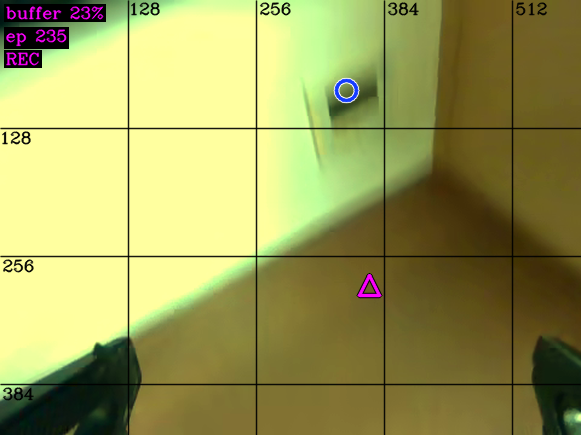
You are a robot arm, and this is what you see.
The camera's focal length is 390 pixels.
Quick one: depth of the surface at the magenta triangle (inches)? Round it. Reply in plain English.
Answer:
From the viewpoint of this photo, the surface at the magenta triangle is 25 inches away.
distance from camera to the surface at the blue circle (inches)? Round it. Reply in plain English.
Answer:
Measured from the camera, the surface at the blue circle is 22 inches away.
